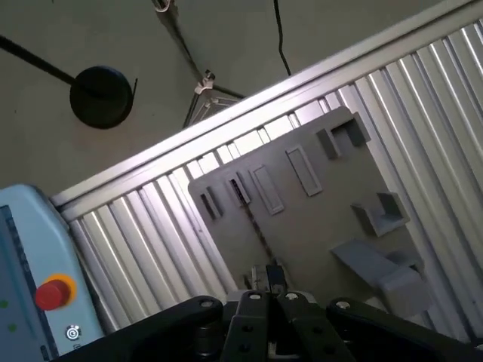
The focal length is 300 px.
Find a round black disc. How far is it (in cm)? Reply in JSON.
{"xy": [101, 103], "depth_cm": 111.5}
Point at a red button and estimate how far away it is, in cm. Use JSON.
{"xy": [53, 294], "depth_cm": 30.2}
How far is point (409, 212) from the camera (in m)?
0.35
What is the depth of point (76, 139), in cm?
116.0
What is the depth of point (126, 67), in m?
1.15
